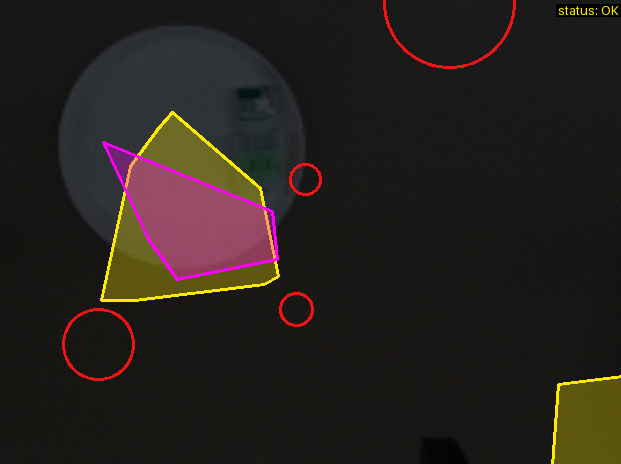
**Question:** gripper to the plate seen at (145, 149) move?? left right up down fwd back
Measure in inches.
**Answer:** Left 3.0 in, up 2.1 in, forward 15.6 in.

